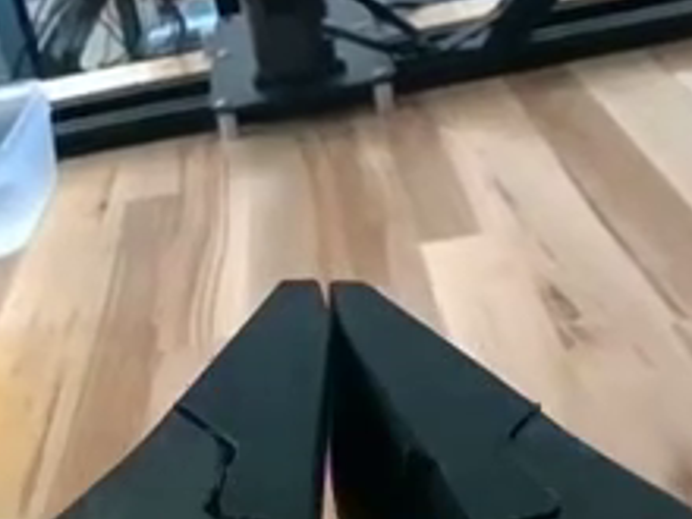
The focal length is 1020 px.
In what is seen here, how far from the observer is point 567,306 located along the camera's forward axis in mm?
459

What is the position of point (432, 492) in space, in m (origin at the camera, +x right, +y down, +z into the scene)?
(0.005, 0.015, 0.069)

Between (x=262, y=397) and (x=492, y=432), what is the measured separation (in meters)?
0.017

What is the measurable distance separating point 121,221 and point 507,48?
0.289m

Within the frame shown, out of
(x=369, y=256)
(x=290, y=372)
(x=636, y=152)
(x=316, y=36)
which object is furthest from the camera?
(x=316, y=36)

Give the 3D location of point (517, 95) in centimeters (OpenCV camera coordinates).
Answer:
(10.9, -10.7, 66.5)

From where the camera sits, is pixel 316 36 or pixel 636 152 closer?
pixel 636 152

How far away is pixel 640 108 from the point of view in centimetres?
62.2

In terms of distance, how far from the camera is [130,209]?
0.613 metres

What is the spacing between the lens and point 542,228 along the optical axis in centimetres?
52.1

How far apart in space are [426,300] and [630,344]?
0.094 m

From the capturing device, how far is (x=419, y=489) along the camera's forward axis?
72 mm

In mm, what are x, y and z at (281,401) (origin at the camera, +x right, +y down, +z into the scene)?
(-5, 10, 77)

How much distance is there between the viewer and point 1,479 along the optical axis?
16.36 inches

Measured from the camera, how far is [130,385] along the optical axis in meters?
0.459

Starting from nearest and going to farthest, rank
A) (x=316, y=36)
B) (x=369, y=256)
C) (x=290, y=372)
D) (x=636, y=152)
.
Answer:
(x=290, y=372), (x=369, y=256), (x=636, y=152), (x=316, y=36)

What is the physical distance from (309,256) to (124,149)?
0.729ft

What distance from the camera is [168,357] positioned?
474mm

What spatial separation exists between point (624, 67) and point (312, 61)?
20.5cm

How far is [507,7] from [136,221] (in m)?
0.289

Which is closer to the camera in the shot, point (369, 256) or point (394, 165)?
point (369, 256)

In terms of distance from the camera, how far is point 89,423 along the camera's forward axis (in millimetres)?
440
